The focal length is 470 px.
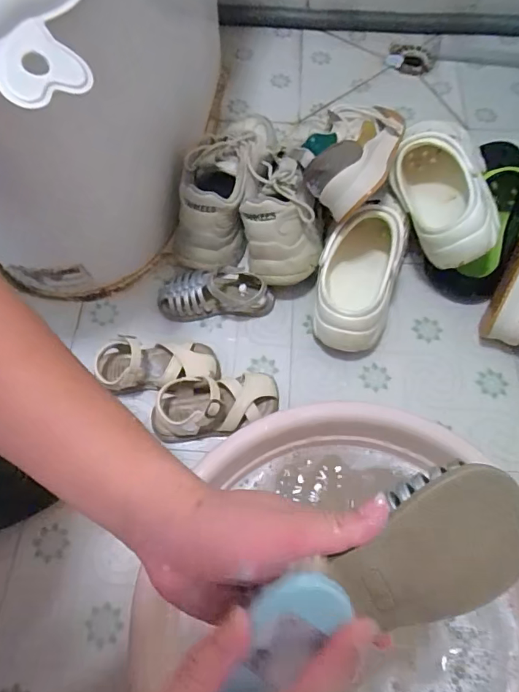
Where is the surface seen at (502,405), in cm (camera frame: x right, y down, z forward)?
(31.0, 7.6, 59.9)

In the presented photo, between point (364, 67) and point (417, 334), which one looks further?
point (364, 67)

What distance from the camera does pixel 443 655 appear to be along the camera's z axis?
0.408m

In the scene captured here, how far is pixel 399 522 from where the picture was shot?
25.4cm

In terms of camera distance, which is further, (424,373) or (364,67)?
(364,67)

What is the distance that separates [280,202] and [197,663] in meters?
0.500

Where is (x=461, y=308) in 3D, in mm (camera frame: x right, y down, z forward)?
(289, -53, 675)

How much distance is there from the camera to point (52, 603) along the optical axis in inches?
19.90

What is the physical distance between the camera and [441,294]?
27.16 inches

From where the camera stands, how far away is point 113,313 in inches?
26.46

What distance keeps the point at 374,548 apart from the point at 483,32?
1066 mm

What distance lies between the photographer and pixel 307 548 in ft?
0.826

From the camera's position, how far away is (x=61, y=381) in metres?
0.277

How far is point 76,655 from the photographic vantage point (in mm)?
482

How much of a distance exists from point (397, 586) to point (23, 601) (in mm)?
437

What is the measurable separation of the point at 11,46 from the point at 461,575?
1.393 feet

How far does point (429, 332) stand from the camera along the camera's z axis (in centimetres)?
65.2

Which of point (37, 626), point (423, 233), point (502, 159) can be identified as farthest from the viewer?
point (502, 159)

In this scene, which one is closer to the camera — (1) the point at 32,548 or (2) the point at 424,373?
(1) the point at 32,548

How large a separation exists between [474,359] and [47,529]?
1.877 ft

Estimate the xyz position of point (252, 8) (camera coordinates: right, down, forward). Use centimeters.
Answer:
(-1.4, -67.7, 94.2)

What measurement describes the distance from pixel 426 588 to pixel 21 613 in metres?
0.450

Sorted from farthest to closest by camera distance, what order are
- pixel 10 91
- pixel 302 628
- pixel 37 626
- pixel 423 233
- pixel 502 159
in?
1. pixel 502 159
2. pixel 423 233
3. pixel 37 626
4. pixel 10 91
5. pixel 302 628
